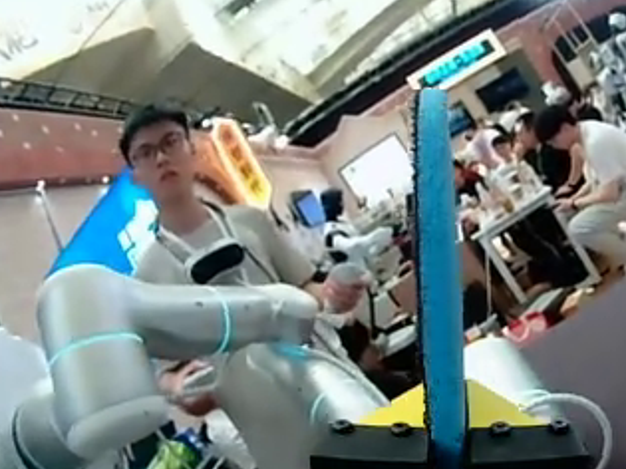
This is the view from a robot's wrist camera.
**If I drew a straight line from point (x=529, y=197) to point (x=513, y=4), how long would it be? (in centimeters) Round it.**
Straight line: 561 centimeters.

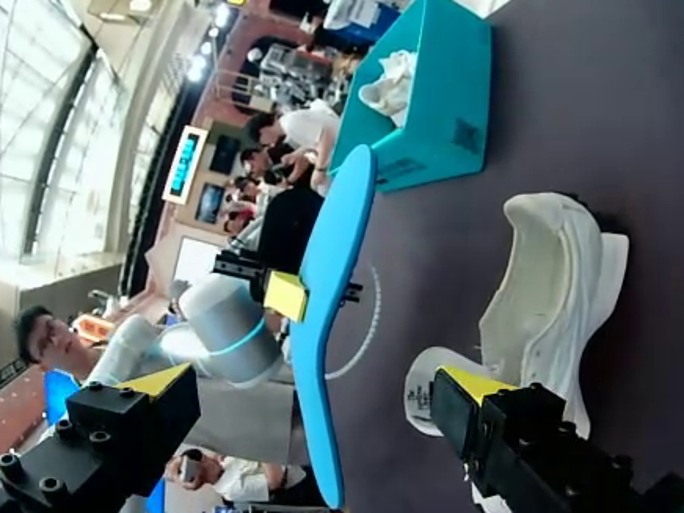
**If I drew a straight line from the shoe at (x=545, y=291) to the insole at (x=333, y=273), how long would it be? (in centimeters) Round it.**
Straight line: 19 centimeters.

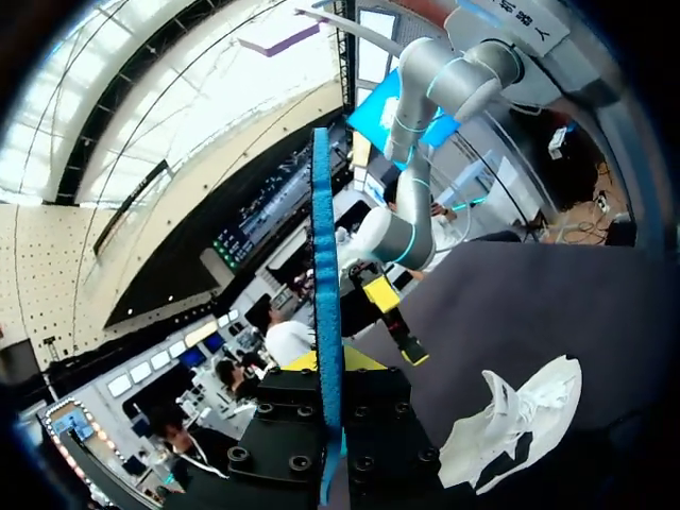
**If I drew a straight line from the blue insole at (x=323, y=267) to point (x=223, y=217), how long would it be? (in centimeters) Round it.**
Straight line: 706 centimeters.

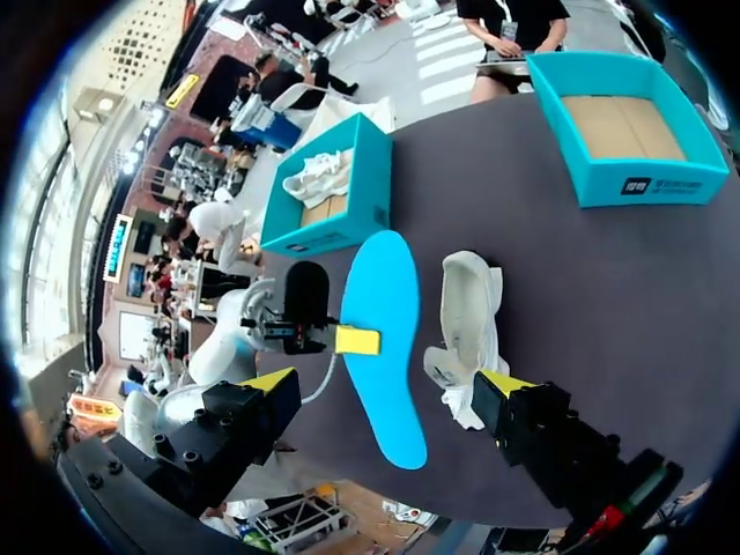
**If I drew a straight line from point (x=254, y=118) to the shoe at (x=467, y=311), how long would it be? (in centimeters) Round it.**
Straight line: 314 centimeters.

